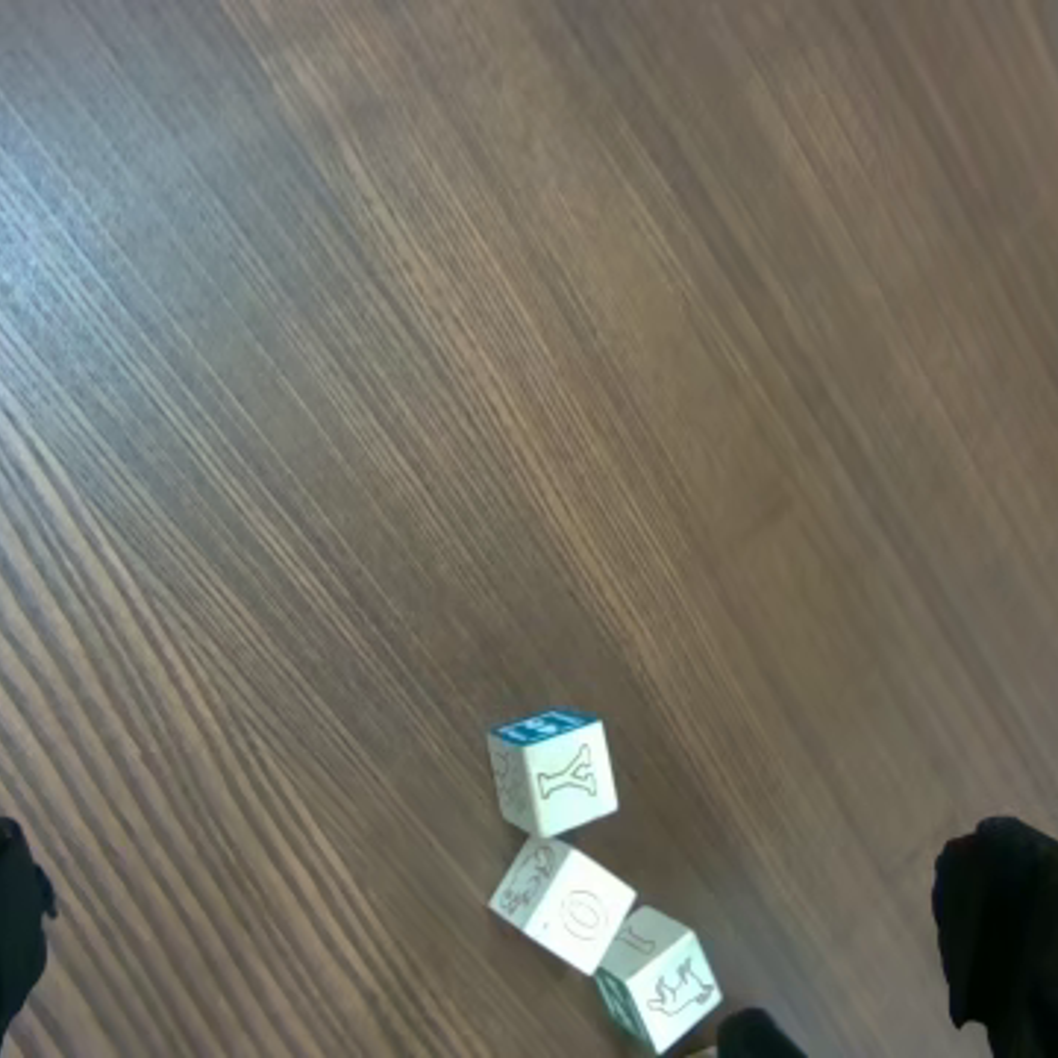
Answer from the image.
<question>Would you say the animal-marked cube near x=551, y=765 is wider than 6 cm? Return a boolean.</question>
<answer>False</answer>
